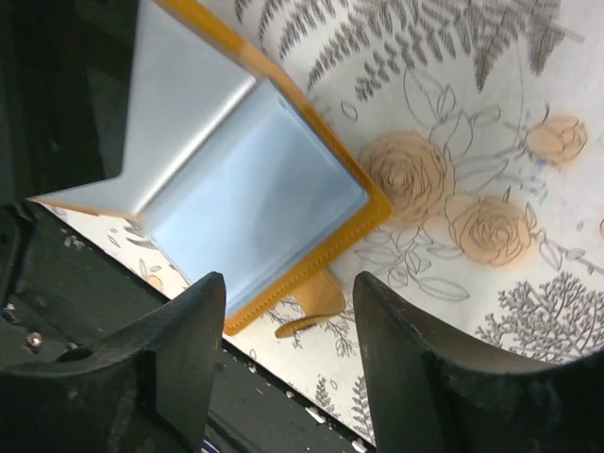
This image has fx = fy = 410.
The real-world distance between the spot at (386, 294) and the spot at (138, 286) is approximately 6.1 inches.
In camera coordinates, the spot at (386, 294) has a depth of 4.6 inches.
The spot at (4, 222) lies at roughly 9.2 inches from the camera.
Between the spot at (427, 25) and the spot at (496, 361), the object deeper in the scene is the spot at (427, 25).
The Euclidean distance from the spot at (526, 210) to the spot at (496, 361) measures 4.2 inches.
